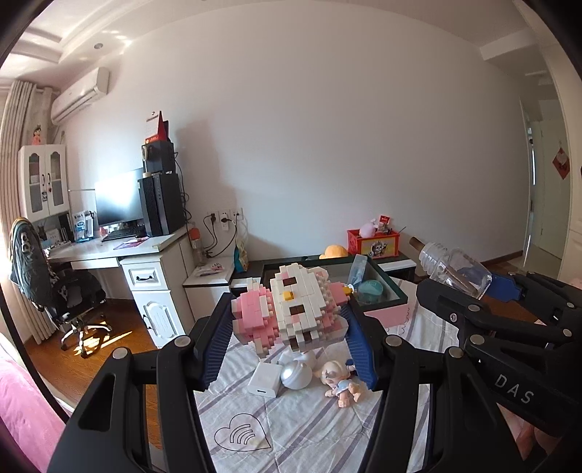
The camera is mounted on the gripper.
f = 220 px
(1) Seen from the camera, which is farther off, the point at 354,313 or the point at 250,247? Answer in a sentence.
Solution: Of the point at 354,313 and the point at 250,247, the camera is farther from the point at 250,247.
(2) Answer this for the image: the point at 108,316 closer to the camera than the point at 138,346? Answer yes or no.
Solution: No
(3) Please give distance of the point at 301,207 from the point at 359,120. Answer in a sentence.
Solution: The segment joining the point at 301,207 and the point at 359,120 has a length of 2.5 ft.
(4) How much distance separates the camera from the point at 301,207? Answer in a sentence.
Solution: The point at 301,207 lies at roughly 5.0 ft from the camera.
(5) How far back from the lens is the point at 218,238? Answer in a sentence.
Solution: From the lens, the point at 218,238 is about 5.0 ft away.
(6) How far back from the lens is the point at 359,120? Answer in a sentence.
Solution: Along the camera's viewing axis, the point at 359,120 is 4.6 ft out.
